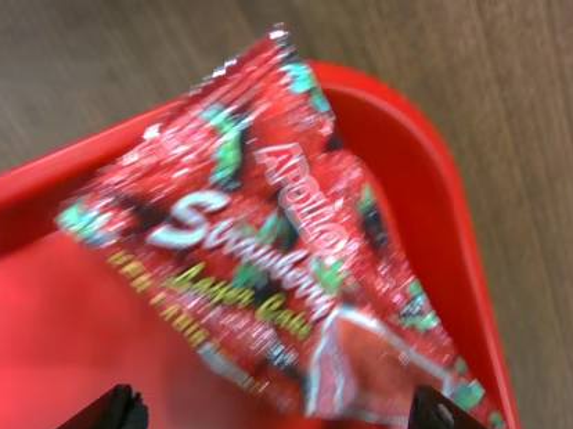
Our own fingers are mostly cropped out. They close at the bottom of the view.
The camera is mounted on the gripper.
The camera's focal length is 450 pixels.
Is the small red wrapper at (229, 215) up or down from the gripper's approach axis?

up

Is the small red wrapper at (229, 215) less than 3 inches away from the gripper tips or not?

yep

